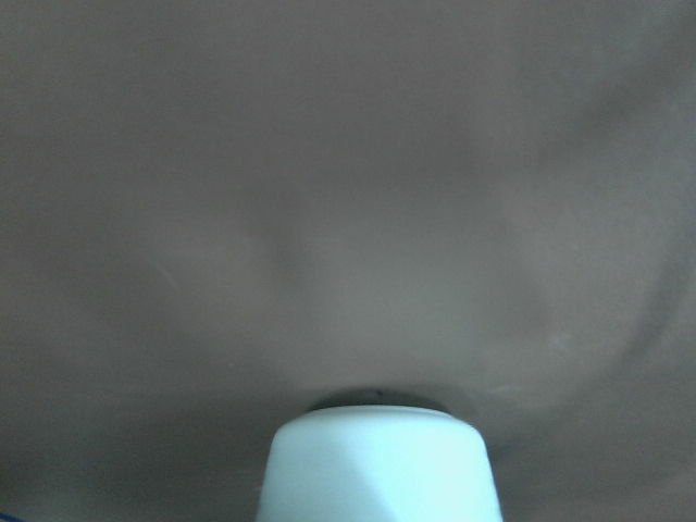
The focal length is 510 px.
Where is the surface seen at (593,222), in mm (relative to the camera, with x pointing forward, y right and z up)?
(85, 41, 7)

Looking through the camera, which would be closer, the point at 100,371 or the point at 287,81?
the point at 287,81

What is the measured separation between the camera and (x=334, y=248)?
0.091 metres

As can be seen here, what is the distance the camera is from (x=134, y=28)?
0.197ft

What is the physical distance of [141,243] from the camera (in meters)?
0.090

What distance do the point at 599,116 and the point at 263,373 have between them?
0.094 m

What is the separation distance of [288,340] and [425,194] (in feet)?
0.172

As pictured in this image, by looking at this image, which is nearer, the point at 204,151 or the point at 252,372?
the point at 204,151

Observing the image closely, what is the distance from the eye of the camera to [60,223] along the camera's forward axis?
8.6cm

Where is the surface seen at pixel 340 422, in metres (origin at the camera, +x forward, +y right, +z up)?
(0.110, -0.002, -0.035)

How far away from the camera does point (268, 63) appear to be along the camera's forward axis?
0.209 feet

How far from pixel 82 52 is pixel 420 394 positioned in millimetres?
110

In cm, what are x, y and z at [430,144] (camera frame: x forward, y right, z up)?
(7.3, 1.2, 1.7)

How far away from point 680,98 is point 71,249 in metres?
0.099

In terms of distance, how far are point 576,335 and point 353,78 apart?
0.262 ft

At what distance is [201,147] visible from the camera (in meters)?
0.074

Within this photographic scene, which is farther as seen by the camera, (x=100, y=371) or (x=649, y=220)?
(x=100, y=371)

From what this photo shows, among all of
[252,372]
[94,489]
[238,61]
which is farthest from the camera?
[94,489]

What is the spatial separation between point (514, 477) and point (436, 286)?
0.129m

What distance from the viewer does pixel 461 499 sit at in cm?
10.4

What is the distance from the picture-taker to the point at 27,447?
171 millimetres

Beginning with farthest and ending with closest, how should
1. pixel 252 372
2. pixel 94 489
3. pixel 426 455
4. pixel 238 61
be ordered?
1. pixel 94 489
2. pixel 252 372
3. pixel 426 455
4. pixel 238 61

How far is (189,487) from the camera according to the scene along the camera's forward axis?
206 mm
